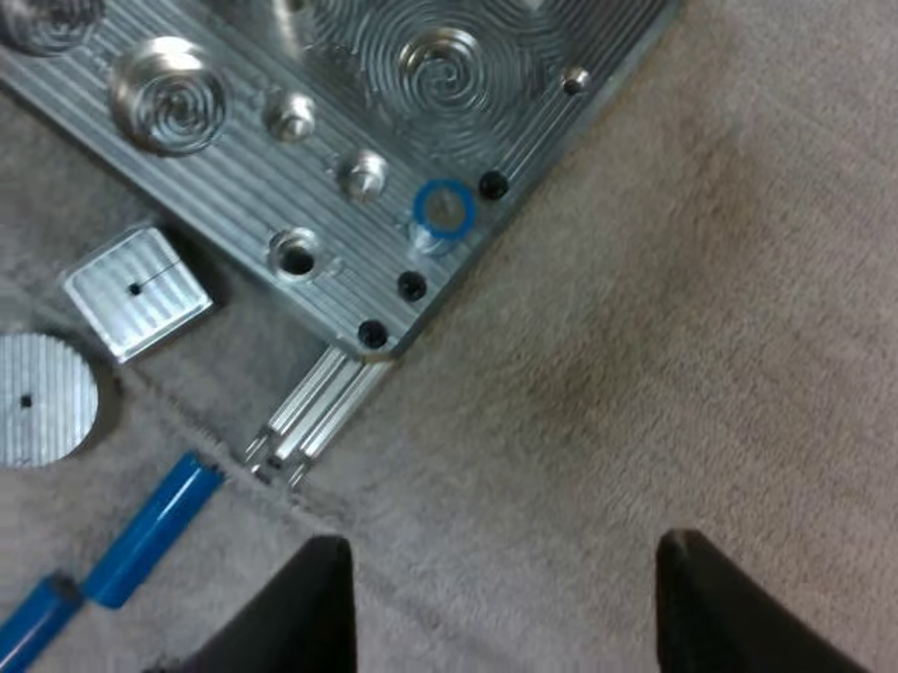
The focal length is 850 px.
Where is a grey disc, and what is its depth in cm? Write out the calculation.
Location: (48, 384)
Endpoints: (49, 337), (49, 463)
Size in the image = 463 - 337 = 126 px
True size: about 4.6 cm
Distance = focal length * true size / size in the image = 850 * 4.6 / 126 = 31.0 cm
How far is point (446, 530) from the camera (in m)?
0.35
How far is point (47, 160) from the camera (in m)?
0.34
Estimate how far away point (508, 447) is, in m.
0.36
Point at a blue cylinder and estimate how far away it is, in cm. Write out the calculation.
Location: (183, 494)
Endpoints: (97, 602), (205, 464)
Size in the image = sqrt((205 - 97)^2 + (602 - 464)^2) = 175 px
True size: about 6.4 cm
Distance = focal length * true size / size in the image = 850 * 6.4 / 175 = 31.1 cm
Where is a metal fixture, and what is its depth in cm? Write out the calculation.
Location: (135, 290)
Endpoints: (92, 325), (180, 260)
Size in the image = sqrt((180 - 92)^2 + (325 - 260)^2) = 109 px
True size: about 3.9 cm
Distance = focal length * true size / size in the image = 850 * 3.9 / 109 = 30.4 cm
